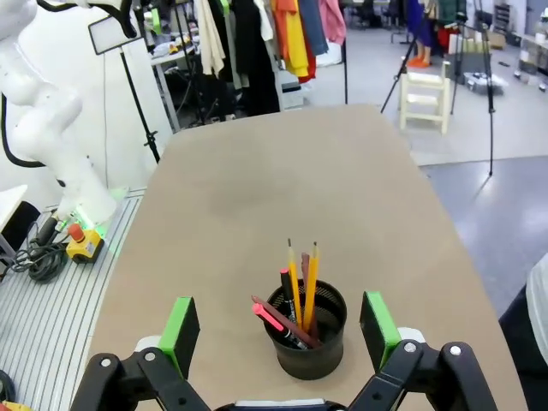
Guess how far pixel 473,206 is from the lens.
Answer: 1.74 m
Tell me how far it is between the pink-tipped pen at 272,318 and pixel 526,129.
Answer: 3.38 m
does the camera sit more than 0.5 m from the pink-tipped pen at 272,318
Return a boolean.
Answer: False
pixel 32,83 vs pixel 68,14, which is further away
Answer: Pixel 68,14
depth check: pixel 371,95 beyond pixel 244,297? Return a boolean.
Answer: True
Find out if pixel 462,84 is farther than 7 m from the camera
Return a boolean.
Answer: False
